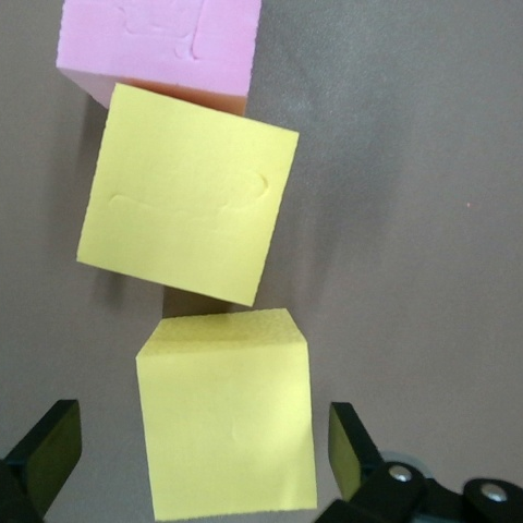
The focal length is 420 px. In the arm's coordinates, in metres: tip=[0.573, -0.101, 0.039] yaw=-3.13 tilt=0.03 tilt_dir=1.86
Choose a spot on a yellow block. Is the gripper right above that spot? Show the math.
Yellow block: pixel (226, 410)
Where the gripper would land: (204, 425)
Offset right in the picture ≈ 0.009 m
Offset up in the picture ≈ 0.013 m
Picture right, in the arm's axes = (cos(yaw), sin(yaw)) = (cos(-3.13), sin(-3.13)) = (-1.000, -0.012)
Picture up, in the arm's axes = (-sin(yaw), cos(yaw)) = (0.012, -1.000)
Move = offset right × picture right + offset up × picture up = 0.009 × (-1.000, -0.012) + 0.013 × (0.012, -1.000) = (-0.009, -0.013) m
New position = tip + move = (0.573, -0.101) + (-0.009, -0.013) = (0.564, -0.114) m
Distance to move = √((-0.009)² + (-0.013)²) = 0.016 m
Lined up (within 0.02 m)? 0.016 < 0.02, so yes
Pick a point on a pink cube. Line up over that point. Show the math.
Pink cube: pixel (163, 43)
Where the gripper would land: (204, 425)
Offset right in the picture ≈ -0.007 m
Offset up in the picture ≈ 0.136 m
Picture right, in the arm's axes = (cos(yaw), sin(yaw)) = (cos(-3.13), sin(-3.13)) = (-1.000, -0.012)
Picture up, in the arm's axes = (-sin(yaw), cos(yaw)) = (0.012, -1.000)
Move = offset right × picture right + offset up × picture up = -0.007 × (-1.000, -0.012) + 0.136 × (0.012, -1.000) = (0.009, -0.136) m
New position = tip + move = (0.573, -0.101) + (0.009, -0.136) = (0.582, -0.237) m
Distance to move = √(0.009² + (-0.136)²) = 0.136 m
Lined up to begin with (within 0.02 m)? 0.136 ≥ 0.02, so no
